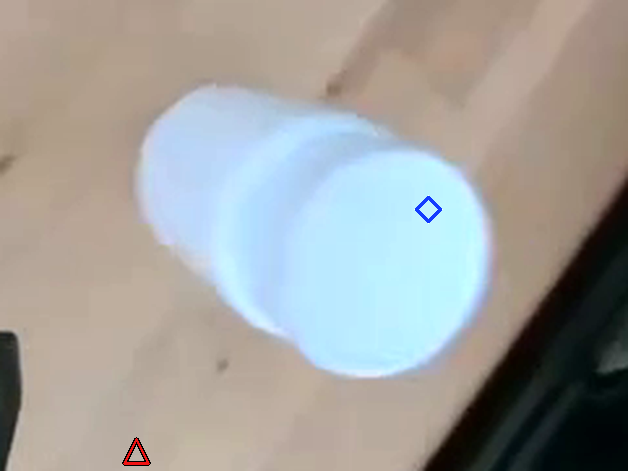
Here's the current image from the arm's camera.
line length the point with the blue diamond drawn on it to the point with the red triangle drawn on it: 10.5cm.
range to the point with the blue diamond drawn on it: 12.4cm.
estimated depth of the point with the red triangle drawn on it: 19.3cm.
